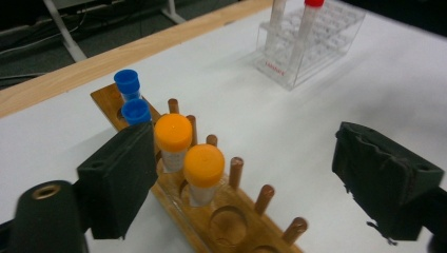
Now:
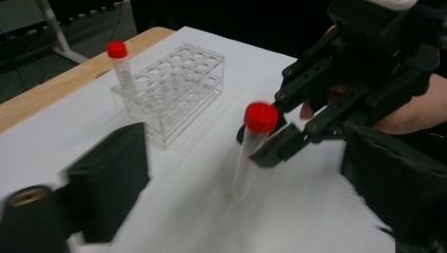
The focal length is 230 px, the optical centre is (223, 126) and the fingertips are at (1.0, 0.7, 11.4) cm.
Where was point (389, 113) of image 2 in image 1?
out of view
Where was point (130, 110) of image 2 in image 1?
[267, 48]
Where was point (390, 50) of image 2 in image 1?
out of view
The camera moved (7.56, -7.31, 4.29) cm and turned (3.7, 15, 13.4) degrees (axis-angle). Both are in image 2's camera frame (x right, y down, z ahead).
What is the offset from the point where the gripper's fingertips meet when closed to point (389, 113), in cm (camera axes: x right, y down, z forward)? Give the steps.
In image 1: out of view, so can't triangulate
Depth by eye ~ 14.4 cm
Right of the camera = (x - centre x) * depth / focal length = (389 - 223) * 14.4 / 230 = 10.4 cm
Down from the camera = (y - centre y) * depth / focal length = (113 - 126) * 14.4 / 230 = -0.8 cm
Offset = (right, down, depth) - fingertips = (10.4, -0.8, 14.4) - (1.0, 0.7, 11.4) = (9.4, -1.5, 3.0) cm
Between the fingers? no
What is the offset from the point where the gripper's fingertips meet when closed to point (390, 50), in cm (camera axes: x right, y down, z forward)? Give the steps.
In image 1: out of view, so can't triangulate
Depth by eye ~ 13.6 cm
Right of the camera ~ 10.0 cm
Down from the camera ~ -4.6 cm
Offset = (right, down, depth) - fingertips = (10.0, -4.6, 13.6) - (1.0, 0.7, 11.4) = (9.0, -5.3, 2.2) cm
Between the fingers? no
